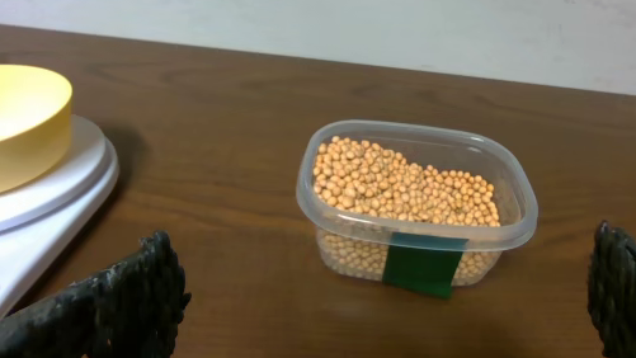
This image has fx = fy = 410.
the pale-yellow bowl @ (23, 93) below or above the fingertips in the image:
above
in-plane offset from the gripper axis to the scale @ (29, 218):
left by 228 millimetres, down by 94 millimetres
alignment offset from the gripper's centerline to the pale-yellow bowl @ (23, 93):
left by 273 millimetres, down by 34 millimetres
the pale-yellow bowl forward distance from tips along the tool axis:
223 millimetres
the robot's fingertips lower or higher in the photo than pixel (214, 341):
higher
